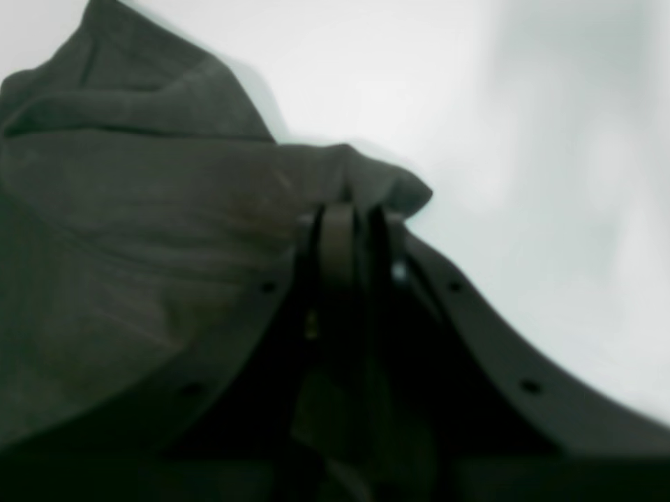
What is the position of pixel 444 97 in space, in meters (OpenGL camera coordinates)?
(0.041, 0.057, -0.139)

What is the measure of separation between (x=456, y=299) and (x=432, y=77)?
0.327ft

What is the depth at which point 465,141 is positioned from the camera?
0.135 m

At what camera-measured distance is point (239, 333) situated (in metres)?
0.071

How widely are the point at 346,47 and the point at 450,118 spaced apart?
52mm

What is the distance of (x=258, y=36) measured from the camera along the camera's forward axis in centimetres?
16.2

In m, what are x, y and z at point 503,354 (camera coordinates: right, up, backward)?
(0.028, -0.017, -0.062)

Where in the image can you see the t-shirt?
[90,210]

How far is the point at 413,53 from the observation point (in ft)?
0.472

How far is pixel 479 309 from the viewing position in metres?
0.074

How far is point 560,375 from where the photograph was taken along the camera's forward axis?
0.188 feet

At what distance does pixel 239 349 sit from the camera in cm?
6.7

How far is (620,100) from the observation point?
121 mm

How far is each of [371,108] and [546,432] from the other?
0.126m
